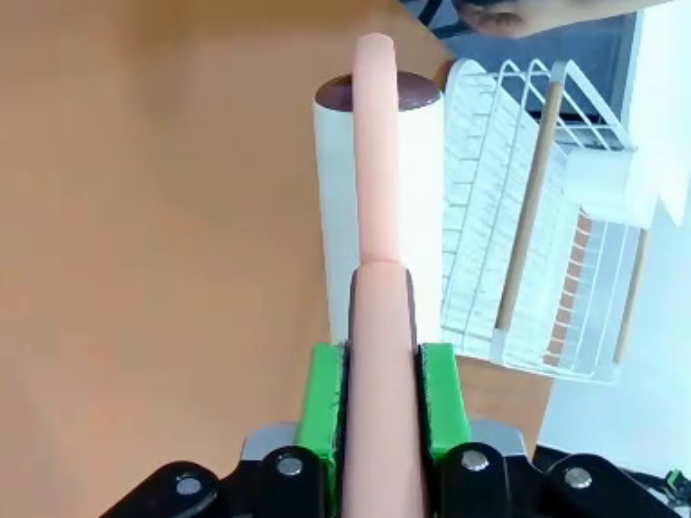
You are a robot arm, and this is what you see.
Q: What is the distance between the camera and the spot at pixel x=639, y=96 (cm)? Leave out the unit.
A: 103.5
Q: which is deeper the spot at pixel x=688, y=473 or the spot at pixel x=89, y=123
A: spot at pixel x=688, y=473
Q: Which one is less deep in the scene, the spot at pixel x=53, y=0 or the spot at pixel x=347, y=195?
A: spot at pixel x=347, y=195
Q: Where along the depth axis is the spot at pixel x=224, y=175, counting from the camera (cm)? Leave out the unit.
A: 47.7
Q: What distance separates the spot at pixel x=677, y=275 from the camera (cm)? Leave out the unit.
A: 156.3
